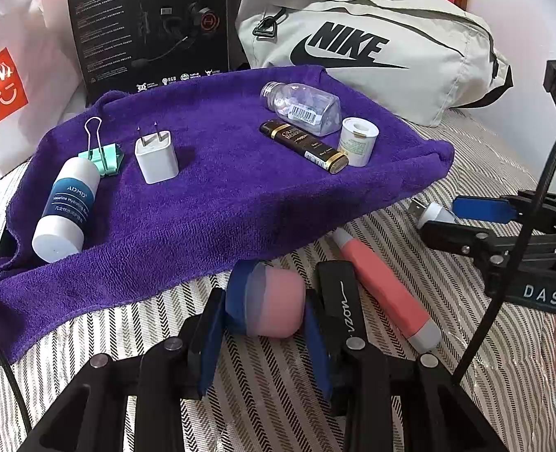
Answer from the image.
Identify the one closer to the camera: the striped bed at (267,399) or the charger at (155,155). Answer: the striped bed
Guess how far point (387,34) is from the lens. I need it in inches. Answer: 8.4 inches
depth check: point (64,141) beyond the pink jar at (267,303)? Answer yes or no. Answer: yes
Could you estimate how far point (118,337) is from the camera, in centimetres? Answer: 10.4 centimetres
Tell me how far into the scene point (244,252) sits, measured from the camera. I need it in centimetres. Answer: 12.8 centimetres
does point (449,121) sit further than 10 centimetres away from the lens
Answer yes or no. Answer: yes
